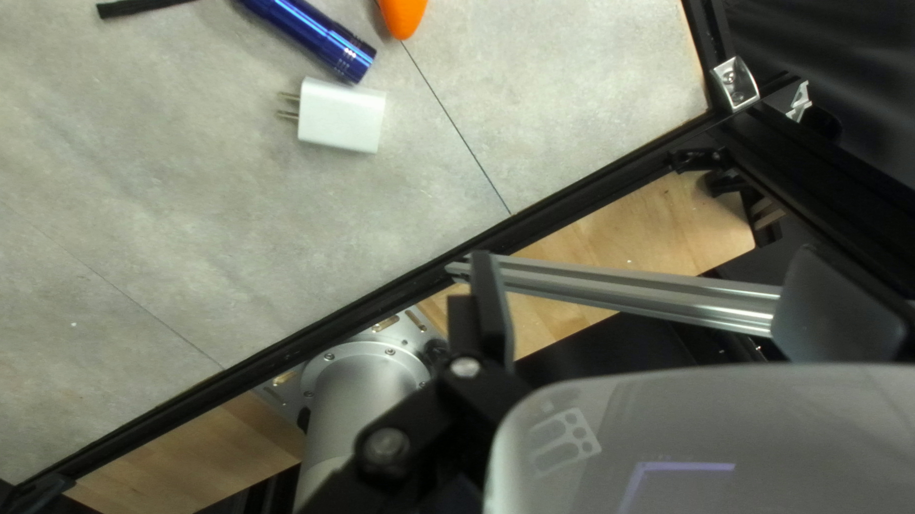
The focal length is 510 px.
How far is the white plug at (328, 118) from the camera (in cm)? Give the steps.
Actual size: about 3.8 cm
Opposite edges: (324, 144), (335, 84)
Apparent size = sqrt((335 - 324)^2 + (144 - 84)^2) = 61 px
Distance from the camera = focal length * actual size / apparent size = 510 * 3.8 / 61 = 31.8 cm
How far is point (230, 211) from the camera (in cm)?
38.5
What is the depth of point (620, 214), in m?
0.414
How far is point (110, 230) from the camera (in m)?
0.387
